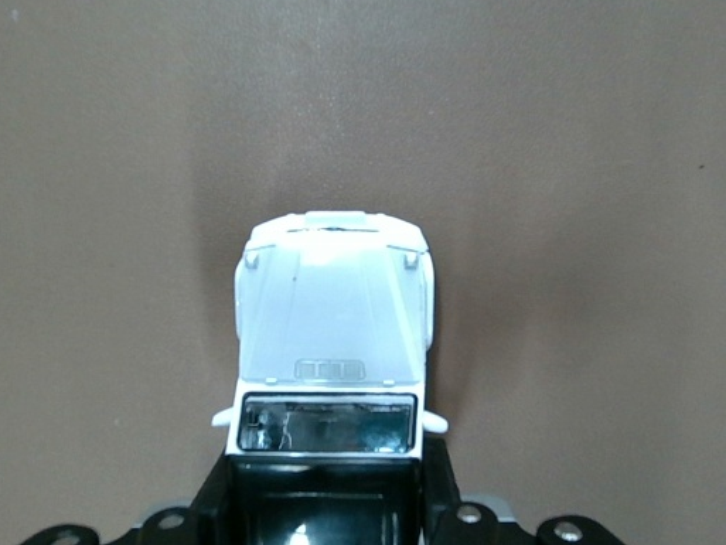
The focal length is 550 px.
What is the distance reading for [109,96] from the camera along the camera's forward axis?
161 mm

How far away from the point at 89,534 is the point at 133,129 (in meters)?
0.11

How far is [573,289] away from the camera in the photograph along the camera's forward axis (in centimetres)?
16.2

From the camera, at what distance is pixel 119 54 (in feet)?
0.52

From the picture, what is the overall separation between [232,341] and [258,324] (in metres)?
0.04

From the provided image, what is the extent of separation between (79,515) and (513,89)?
0.631 ft

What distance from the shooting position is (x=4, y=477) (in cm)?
18.2

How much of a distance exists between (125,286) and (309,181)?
0.216ft

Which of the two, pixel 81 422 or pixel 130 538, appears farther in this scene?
pixel 81 422

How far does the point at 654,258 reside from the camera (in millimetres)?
159

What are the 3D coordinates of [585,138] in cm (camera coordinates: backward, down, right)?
(-15.5, -3.9, 6.4)

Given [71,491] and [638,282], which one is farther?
[71,491]

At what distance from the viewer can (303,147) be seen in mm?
160

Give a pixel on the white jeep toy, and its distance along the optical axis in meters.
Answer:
(334, 343), 0.133 meters

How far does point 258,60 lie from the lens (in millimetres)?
157

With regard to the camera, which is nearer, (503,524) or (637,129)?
(503,524)

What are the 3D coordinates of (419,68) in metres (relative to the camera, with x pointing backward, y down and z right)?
(-0.155, -0.058, 0.016)

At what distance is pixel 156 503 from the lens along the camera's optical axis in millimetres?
180
